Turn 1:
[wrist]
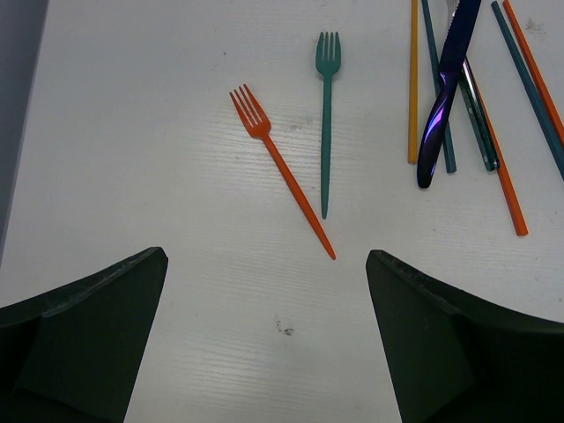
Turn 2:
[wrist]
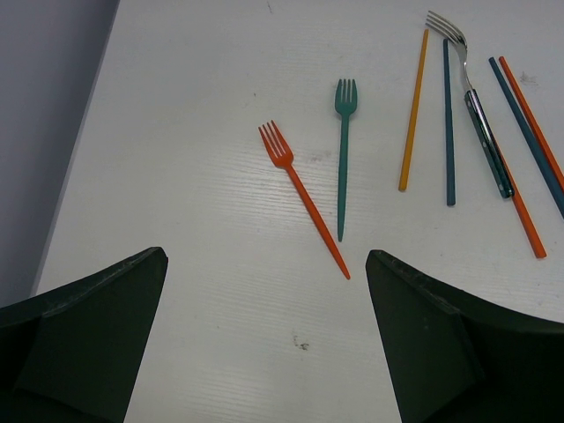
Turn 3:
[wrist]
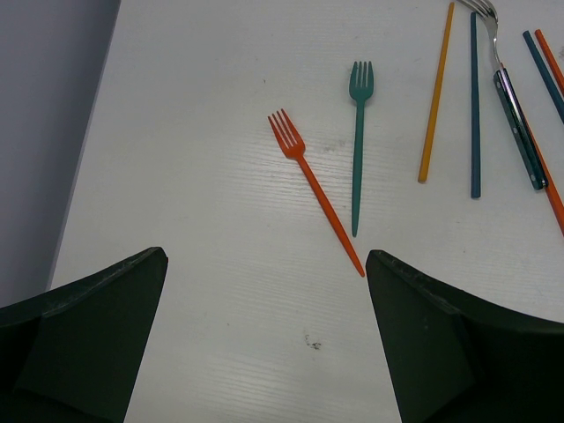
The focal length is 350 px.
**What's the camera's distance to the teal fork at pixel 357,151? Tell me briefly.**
Roughly 13.0 in from the viewpoint.

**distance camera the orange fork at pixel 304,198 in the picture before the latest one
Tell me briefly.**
It's about 13.6 in away.

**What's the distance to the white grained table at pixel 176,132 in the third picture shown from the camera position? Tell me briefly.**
Close to 14.4 in.

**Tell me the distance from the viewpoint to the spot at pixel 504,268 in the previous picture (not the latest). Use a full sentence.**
The camera is 12.4 in from the spot at pixel 504,268 in the previous picture (not the latest).

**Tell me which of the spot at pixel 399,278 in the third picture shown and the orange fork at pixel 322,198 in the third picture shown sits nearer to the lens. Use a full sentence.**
Pretty sure it's the spot at pixel 399,278 in the third picture shown.

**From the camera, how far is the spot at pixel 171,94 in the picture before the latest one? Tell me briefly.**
It's roughly 15.4 in from the lens.

